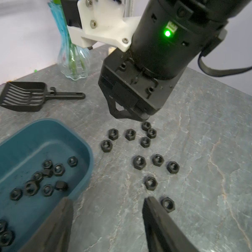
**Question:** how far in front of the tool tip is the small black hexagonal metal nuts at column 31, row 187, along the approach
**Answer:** That'd be 123 millimeters.

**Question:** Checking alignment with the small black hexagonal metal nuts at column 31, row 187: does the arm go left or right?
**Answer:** Should be left.

